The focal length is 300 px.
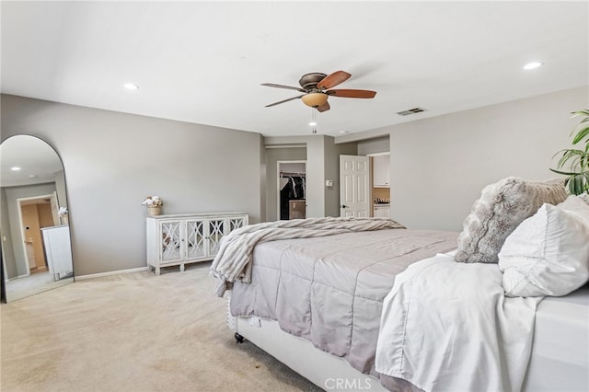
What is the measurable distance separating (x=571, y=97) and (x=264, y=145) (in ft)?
15.5

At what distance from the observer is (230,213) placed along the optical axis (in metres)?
5.12

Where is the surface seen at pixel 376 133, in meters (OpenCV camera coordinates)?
(1.54, -1.17, 5.55)

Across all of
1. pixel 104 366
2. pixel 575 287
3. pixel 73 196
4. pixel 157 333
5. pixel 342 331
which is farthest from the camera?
pixel 73 196

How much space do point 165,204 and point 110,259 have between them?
1.08m

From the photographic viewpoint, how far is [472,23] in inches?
85.2

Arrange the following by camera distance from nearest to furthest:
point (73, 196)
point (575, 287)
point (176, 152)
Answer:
point (575, 287) → point (73, 196) → point (176, 152)

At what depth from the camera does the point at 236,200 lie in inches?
217

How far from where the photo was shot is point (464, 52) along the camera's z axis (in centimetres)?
262

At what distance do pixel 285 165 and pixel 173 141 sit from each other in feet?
12.3

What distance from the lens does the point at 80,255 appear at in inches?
158

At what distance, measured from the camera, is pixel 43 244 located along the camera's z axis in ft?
11.6

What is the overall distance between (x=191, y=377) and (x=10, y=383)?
107 cm

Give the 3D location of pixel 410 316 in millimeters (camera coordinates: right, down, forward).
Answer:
(439, 453, 1117)

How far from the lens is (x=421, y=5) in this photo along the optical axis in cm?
196

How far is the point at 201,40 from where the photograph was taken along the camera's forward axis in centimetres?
236

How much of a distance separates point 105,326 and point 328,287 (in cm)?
215

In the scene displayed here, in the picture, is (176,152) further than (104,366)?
Yes

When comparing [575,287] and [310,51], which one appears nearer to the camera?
[575,287]

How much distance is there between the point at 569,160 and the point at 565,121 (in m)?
0.48

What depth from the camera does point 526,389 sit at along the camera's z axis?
914 mm

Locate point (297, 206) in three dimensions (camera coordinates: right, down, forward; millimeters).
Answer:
(86, 283, 7926)

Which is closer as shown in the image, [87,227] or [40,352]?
[40,352]
